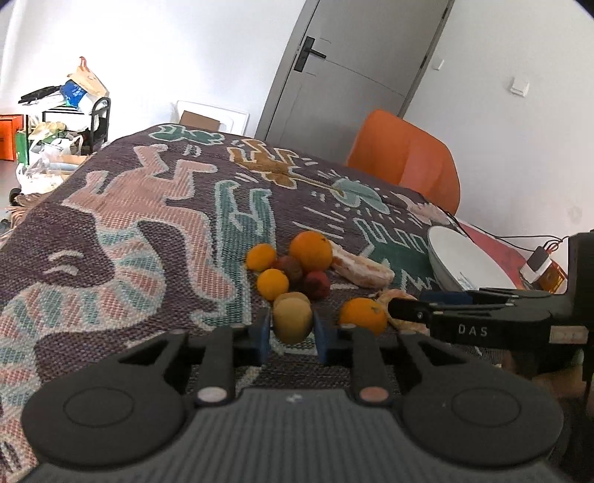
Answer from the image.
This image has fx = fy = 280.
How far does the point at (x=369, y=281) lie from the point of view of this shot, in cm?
The point at (x=369, y=281) has a depth from the camera of 26.4 cm.
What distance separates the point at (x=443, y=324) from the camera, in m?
The point at (x=443, y=324) sits 0.159 m from the camera.
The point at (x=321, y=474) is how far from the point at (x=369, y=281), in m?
The real-world distance between the point at (x=369, y=281) and the point at (x=321, y=474) is approximately 0.238 m.
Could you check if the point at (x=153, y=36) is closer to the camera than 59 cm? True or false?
False.
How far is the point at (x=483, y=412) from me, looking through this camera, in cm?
From the viewpoint of this photo, the point at (x=483, y=412) is 4.4 cm away.
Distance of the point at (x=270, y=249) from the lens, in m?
In this image, the depth of the point at (x=270, y=249) is roughly 0.232 m.
